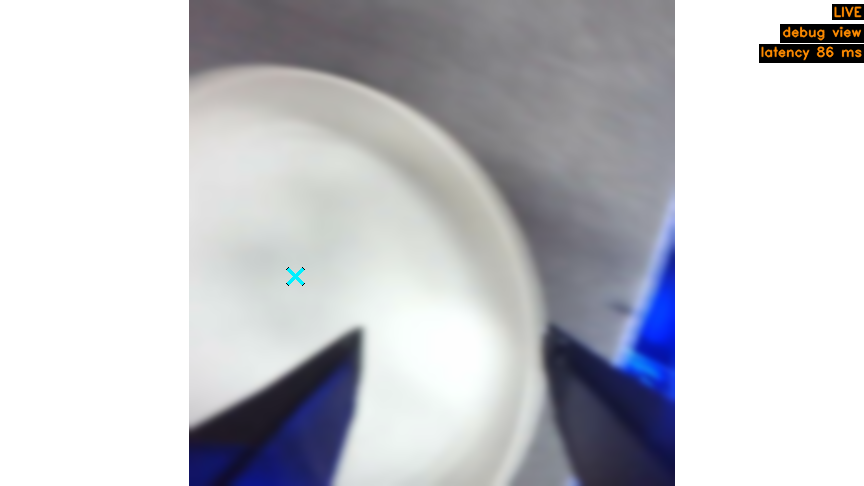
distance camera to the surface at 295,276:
8.3 inches
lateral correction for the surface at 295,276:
left
